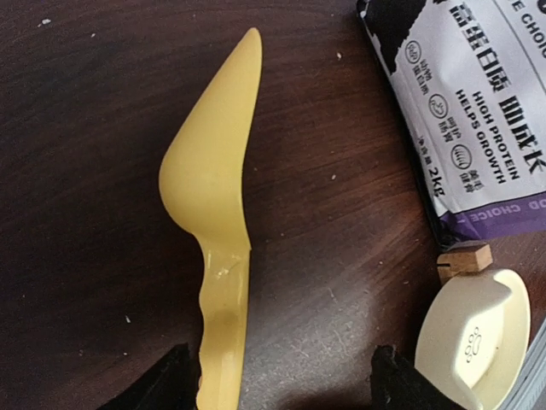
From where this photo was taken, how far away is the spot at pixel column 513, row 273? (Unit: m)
0.177 m
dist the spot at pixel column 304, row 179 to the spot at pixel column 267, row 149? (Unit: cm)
3.2 cm
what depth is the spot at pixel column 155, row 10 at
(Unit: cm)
17.3 cm
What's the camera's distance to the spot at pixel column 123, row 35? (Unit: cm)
16.2 cm
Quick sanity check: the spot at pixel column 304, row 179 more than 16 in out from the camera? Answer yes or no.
no
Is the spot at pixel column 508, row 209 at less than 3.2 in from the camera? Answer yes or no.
no
